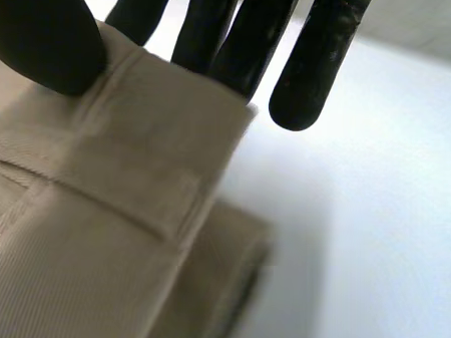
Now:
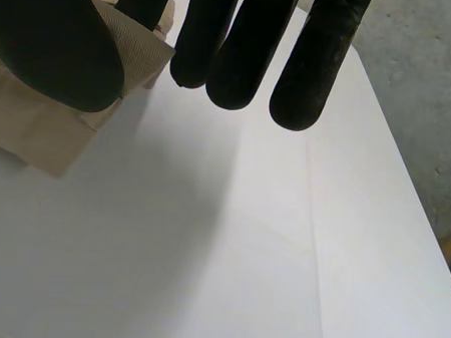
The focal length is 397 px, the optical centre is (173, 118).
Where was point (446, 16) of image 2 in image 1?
out of view
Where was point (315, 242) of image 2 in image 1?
out of view
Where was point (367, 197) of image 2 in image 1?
out of view
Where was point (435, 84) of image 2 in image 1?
out of view
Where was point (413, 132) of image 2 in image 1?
out of view
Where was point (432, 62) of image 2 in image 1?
out of view
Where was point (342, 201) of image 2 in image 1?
out of view
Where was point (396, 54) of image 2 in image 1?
out of view
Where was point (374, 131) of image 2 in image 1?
out of view
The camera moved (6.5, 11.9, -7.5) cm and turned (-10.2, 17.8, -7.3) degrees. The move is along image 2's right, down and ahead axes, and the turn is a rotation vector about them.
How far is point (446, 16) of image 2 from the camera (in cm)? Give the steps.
Match in image 1: out of view, so can't triangulate
Estimated depth ≈ 63.1 cm
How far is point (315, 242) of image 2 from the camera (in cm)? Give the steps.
Match in image 1: out of view, so can't triangulate
Estimated depth ≈ 23.7 cm
